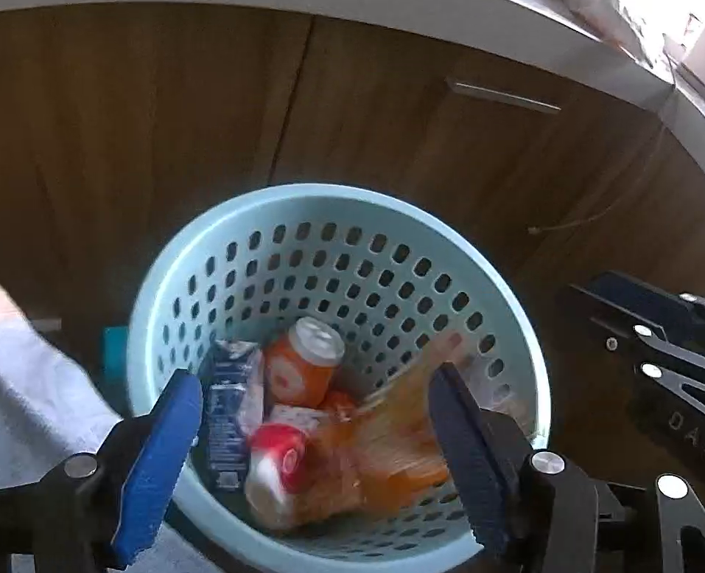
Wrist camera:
> How far does the spot at (2, 262) sit from the small blue carton at (233, 409)?
roughly 27.6 cm
> Is the orange can at (303, 369) out past 98 cm from the camera? (Y/N)
N
> Distance from camera: which is greater, the spot at (130, 511) or the spot at (619, 12)?
the spot at (619, 12)
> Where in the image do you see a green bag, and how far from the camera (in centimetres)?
not found
> Say the depth of the spot at (229, 377).
roughly 36.9 cm
> Assess if the light blue basket at (527, 358) is at a larger distance from the camera than the spot at (48, 326). (Y/N)
N
